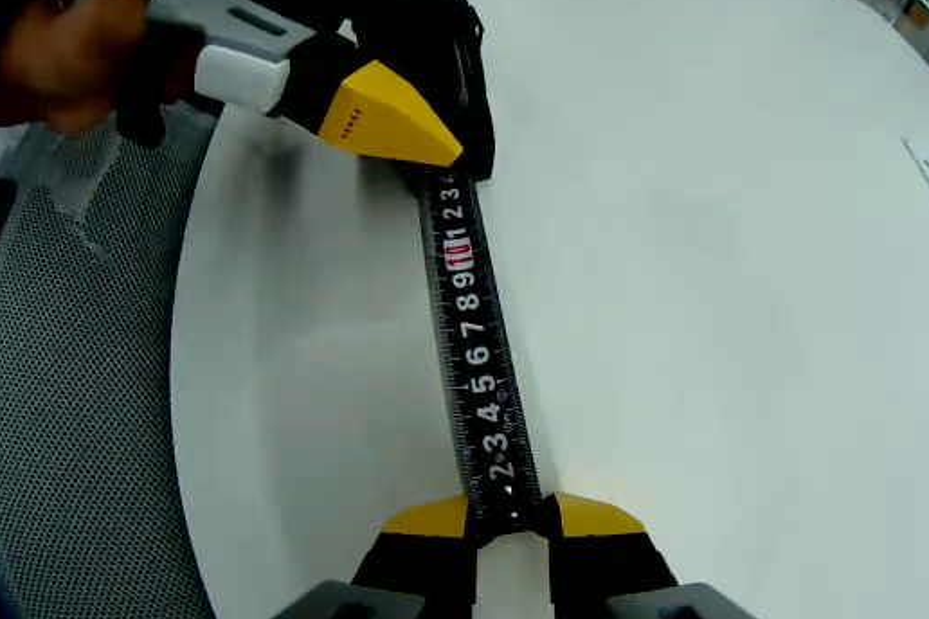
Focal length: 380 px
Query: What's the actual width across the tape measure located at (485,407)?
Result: About 2.3 centimetres.
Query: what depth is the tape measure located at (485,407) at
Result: About 12.0 centimetres.
